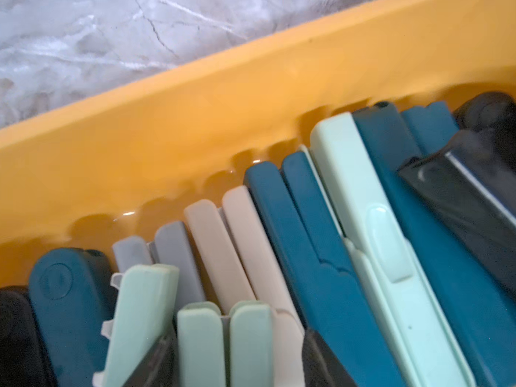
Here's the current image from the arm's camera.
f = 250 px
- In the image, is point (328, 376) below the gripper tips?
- Yes.
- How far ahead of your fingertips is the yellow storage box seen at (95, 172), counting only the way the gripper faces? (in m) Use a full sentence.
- Ignoring sideways offset, the yellow storage box seen at (95, 172) is ahead of the fingertips along the gripper's axis by 0.040 metres.
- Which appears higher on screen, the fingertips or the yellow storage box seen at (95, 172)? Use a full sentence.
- The yellow storage box seen at (95, 172) is higher in the photo.
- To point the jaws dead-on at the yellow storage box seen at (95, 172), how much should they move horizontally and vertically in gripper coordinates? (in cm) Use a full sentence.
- The in-plane displacement from the gripper axis to the yellow storage box seen at (95, 172) amounts to 6.0 centimetres to the left and 5.2 centimetres up.
